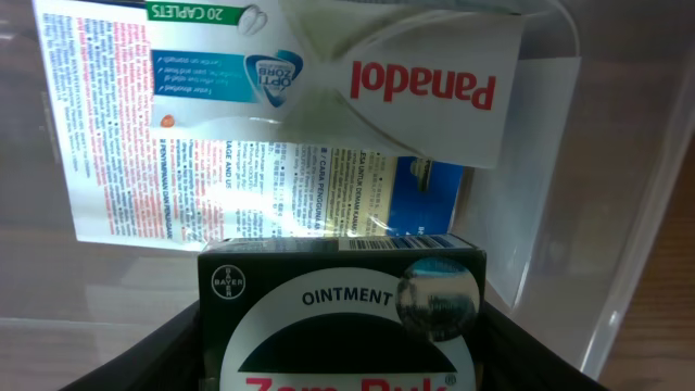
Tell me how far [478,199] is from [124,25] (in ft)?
0.578

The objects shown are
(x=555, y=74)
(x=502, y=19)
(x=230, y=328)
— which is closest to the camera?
(x=230, y=328)

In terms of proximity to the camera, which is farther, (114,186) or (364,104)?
(114,186)

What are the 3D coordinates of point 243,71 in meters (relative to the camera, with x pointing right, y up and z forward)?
(-0.032, 0.039, 0.113)

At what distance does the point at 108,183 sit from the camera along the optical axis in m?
0.148

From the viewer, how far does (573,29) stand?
16.5 centimetres

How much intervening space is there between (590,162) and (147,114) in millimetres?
216

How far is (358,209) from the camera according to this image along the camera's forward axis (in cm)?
15.0

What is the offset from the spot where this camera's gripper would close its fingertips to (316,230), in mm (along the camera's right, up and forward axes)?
(-12, 19, 62)

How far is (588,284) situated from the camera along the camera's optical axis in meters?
0.210

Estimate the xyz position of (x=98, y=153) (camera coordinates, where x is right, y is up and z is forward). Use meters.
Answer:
(-0.101, 0.017, 0.143)

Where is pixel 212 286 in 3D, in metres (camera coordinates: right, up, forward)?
(-0.028, -0.019, 0.073)

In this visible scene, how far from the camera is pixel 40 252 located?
19.3 centimetres

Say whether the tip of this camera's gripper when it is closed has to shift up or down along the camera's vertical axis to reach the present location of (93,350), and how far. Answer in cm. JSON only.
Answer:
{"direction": "down", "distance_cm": 6.2}

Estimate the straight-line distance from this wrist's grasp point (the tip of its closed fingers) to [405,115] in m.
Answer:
0.068

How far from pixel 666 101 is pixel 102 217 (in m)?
0.277

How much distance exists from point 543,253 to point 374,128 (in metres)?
0.147

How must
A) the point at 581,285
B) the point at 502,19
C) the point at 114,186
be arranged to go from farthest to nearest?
the point at 581,285, the point at 114,186, the point at 502,19

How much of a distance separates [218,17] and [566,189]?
0.188 metres

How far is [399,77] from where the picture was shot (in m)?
0.114

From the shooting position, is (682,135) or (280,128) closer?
(280,128)

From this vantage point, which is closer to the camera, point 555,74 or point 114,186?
point 114,186

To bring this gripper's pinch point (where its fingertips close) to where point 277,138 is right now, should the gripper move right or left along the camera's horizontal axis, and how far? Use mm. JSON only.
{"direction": "left", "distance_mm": 22}

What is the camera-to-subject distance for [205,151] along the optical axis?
0.475 ft

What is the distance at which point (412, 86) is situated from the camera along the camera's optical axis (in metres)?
0.115

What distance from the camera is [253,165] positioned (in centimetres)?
14.7

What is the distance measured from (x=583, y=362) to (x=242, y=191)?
0.241 meters
